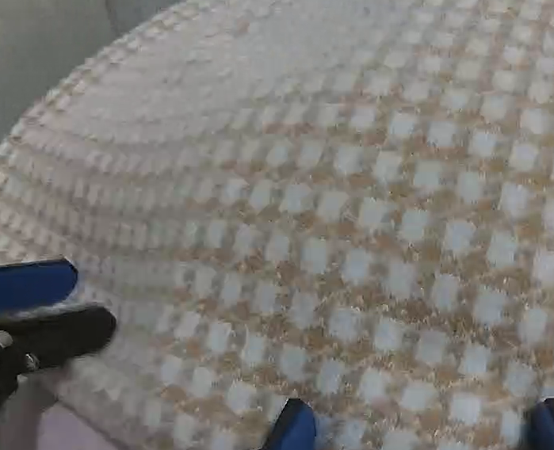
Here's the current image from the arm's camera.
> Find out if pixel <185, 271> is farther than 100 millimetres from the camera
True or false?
true
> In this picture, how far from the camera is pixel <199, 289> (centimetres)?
15.0
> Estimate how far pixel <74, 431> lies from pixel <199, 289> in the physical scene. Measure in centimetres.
8.7
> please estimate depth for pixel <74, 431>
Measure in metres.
0.173
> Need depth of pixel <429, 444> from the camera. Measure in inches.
4.3
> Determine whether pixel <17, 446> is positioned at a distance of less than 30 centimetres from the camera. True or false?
true
